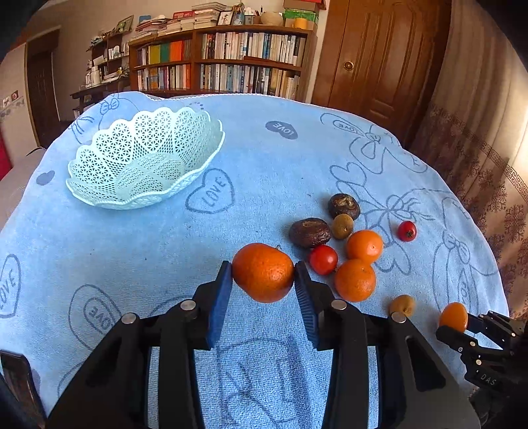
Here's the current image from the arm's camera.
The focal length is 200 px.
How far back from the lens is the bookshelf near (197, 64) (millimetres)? 1155
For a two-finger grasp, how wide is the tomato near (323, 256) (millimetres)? 26
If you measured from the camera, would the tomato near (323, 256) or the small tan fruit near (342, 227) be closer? tomato
